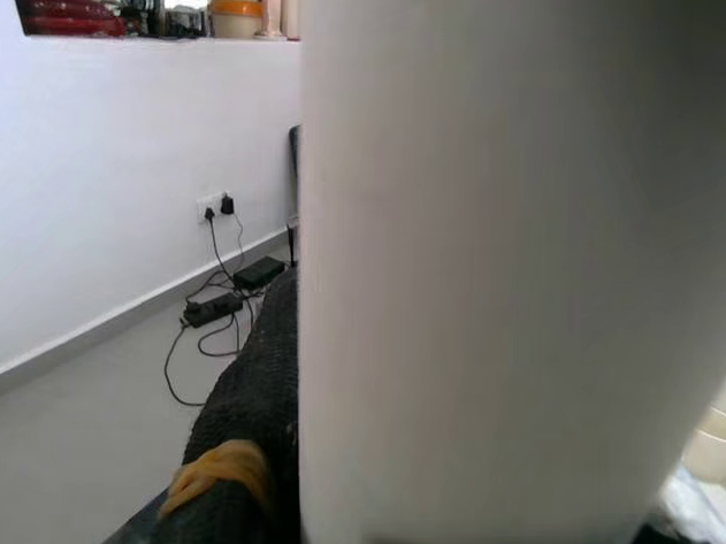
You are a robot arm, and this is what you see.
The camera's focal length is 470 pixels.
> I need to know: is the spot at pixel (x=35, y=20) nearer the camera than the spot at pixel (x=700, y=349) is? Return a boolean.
false
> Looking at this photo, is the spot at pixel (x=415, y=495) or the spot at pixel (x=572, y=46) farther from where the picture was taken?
the spot at pixel (x=415, y=495)
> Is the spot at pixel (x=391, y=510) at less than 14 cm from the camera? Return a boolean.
true
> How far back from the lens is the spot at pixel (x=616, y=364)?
4.9 cm
